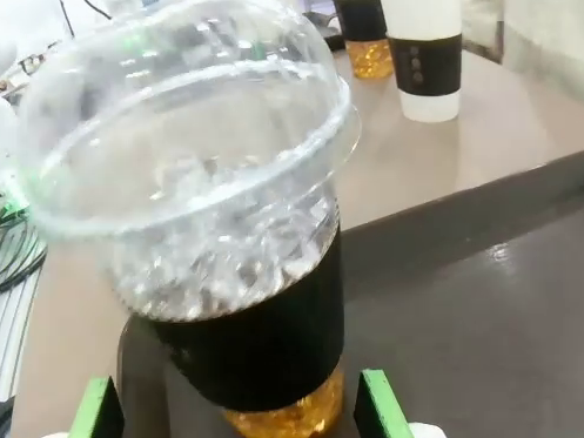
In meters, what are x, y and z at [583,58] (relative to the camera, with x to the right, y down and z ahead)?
(0.425, -0.244, 0.490)

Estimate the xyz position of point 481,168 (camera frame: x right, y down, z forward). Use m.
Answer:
(0.157, -0.044, 0.330)

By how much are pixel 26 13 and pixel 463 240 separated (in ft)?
8.816

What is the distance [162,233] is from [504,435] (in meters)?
0.172

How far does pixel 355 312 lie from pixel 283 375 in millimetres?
119

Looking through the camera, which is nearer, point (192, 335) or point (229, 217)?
point (229, 217)

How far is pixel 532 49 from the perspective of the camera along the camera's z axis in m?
0.581

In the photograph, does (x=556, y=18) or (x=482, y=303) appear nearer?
(x=482, y=303)

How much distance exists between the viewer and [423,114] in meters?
0.411

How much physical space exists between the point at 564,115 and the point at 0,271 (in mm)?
879

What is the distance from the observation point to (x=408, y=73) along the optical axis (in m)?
0.389

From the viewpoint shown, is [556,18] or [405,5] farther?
[556,18]

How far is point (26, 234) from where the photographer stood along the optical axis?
0.719 meters

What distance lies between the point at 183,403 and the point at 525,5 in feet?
2.355

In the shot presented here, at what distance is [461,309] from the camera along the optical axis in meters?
0.221

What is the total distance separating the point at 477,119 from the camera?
40.2cm

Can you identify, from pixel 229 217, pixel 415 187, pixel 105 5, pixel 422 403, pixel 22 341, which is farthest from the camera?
pixel 105 5

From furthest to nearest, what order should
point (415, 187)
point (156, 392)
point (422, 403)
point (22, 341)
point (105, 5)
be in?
point (105, 5)
point (22, 341)
point (415, 187)
point (156, 392)
point (422, 403)

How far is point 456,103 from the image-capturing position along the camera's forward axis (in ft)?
1.333

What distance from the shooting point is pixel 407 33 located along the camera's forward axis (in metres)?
0.360

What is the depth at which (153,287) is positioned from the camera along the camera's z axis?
0.308 ft

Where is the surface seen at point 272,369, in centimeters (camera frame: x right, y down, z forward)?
(-0.6, 4.4, 12.0)
